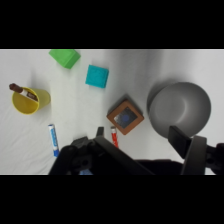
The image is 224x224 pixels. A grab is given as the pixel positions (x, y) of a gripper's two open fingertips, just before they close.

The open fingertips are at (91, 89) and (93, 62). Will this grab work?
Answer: Yes

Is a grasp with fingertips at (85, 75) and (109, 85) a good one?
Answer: Yes

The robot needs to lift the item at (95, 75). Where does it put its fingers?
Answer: [[85, 74], [110, 80]]

